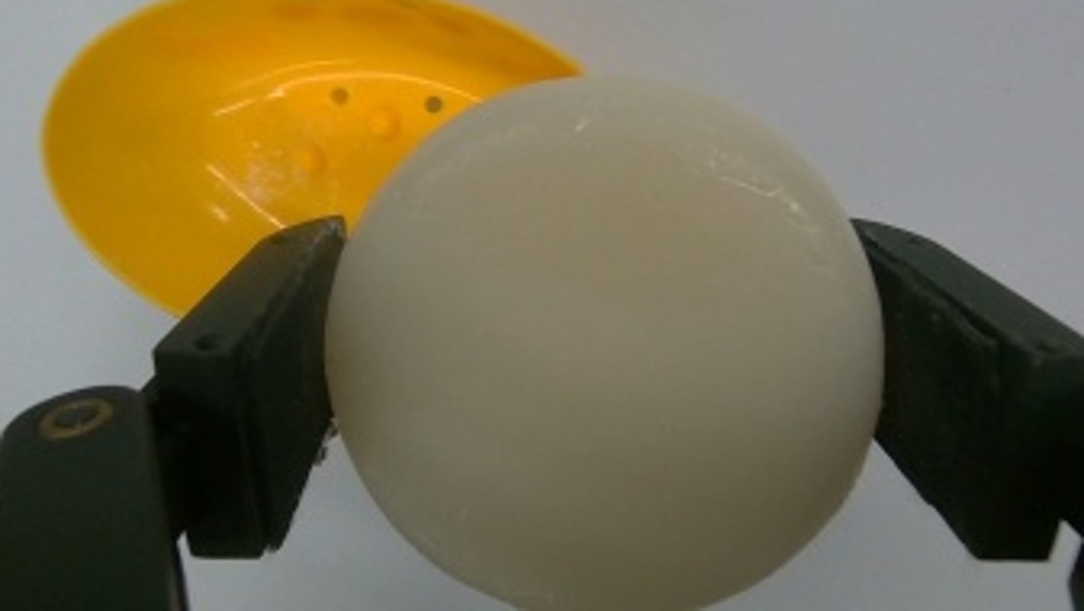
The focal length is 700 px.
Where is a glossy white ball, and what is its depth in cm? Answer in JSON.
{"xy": [599, 342], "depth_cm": 7.9}
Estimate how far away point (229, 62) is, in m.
0.160
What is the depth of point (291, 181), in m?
0.174
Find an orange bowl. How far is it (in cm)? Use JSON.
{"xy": [220, 162], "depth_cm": 17.2}
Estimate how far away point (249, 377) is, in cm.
6.7
